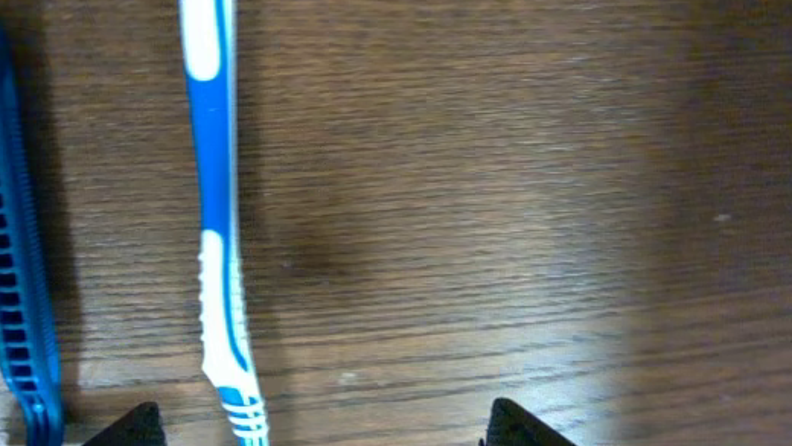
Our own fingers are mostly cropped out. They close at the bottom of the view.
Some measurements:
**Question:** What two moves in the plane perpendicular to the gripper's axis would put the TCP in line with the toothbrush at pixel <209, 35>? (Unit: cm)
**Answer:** Shift 2.3 cm to the left and 6.8 cm up.

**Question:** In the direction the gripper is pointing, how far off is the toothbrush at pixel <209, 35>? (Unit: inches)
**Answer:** About 1.4 in along the axis.

